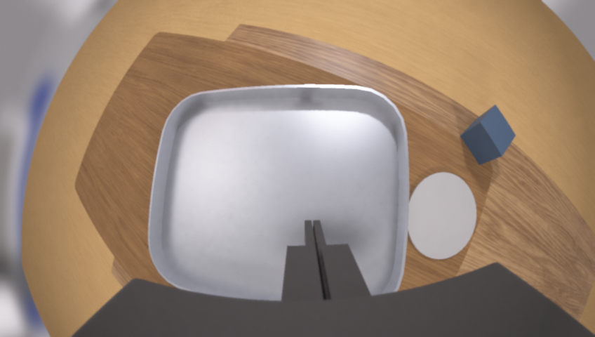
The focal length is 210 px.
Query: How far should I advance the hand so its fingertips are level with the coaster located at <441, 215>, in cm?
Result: ~3.3 centimetres.
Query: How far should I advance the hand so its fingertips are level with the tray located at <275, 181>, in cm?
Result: ~7.3 centimetres.
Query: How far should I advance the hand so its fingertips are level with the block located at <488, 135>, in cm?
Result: ~1.4 centimetres.
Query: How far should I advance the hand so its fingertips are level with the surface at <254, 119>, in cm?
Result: ~10.2 centimetres.
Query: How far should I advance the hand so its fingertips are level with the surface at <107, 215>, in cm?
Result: ~9.4 centimetres.
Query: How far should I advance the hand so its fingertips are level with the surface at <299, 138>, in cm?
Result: ~8.6 centimetres.
